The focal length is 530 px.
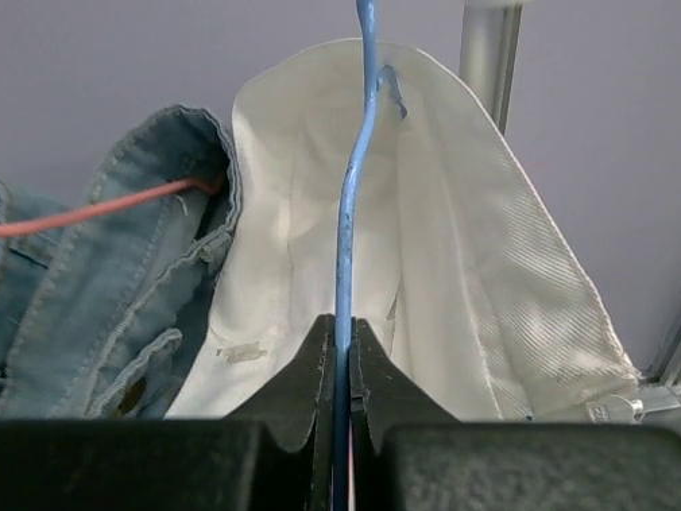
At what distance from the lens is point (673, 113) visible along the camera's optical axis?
44.5 centimetres

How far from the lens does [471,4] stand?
6.95 inches

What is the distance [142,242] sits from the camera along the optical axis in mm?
255

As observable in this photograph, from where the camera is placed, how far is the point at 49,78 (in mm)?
353

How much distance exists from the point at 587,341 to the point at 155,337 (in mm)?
174

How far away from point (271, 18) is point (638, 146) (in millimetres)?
334

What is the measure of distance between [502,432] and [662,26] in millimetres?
475

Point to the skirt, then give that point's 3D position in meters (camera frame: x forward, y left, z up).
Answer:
(474, 273), at (0.171, -0.044, -0.006)

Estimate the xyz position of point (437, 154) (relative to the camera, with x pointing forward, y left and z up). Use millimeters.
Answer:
(185, -34, 36)

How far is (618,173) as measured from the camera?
472mm

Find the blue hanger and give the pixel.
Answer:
(355, 178)

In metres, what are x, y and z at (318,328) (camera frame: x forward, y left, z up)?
(0.132, 0.005, -0.018)

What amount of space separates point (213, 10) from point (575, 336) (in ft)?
1.01

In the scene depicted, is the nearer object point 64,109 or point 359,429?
point 359,429

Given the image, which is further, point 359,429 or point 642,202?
point 642,202

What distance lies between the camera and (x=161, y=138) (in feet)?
0.81

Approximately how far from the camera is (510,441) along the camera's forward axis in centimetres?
3.3

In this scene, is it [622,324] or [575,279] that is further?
[622,324]

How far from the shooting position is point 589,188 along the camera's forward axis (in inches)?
18.80
